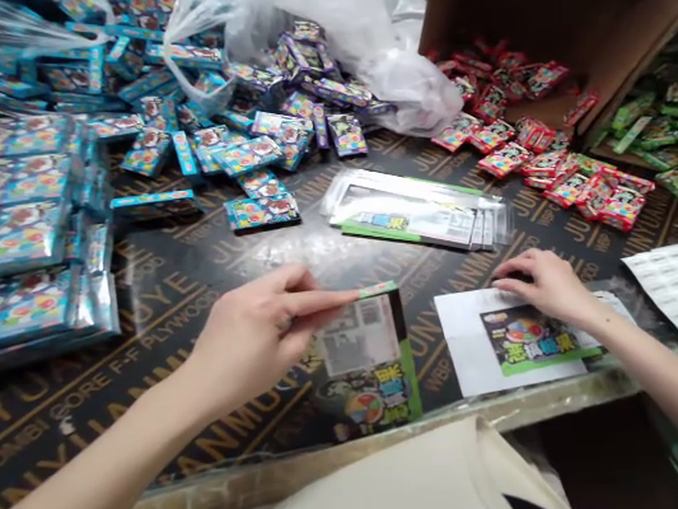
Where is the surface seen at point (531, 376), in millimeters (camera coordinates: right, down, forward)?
(207, 172, 433)

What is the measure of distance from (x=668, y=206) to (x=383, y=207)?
1.508ft

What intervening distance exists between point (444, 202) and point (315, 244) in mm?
190

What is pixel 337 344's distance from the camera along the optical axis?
1.135 ft

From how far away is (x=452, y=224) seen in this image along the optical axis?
1.705 ft

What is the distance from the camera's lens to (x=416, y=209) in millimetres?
534

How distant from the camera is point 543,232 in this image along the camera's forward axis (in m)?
0.522

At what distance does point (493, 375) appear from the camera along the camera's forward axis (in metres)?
0.434

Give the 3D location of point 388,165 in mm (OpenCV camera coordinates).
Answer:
(76, -181, 599)

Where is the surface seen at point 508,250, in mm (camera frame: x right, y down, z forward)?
(225, -4, 508)

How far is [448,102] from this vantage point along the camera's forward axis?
0.546m

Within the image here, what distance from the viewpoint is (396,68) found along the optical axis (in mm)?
552

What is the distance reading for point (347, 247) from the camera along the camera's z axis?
0.524m

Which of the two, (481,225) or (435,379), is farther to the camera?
(481,225)

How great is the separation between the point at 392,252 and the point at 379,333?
0.192m

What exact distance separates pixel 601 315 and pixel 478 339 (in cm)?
13.9

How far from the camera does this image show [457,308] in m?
0.470

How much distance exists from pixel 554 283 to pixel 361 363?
0.215 meters

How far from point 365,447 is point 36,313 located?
12.62 inches
